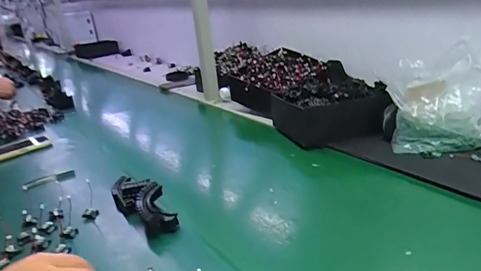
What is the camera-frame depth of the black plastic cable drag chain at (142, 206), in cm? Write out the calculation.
Opposite edges: (116, 180), (178, 228)
Actual size across the view: about 13.1 cm
Size in pixels = sqrt((178 - 116)^2 + (228 - 180)^2) = 78 px
Focal length: about 400 px
Depth = focal length * actual size / size in pixels = 400 * 13.1 / 78 = 67.2 cm
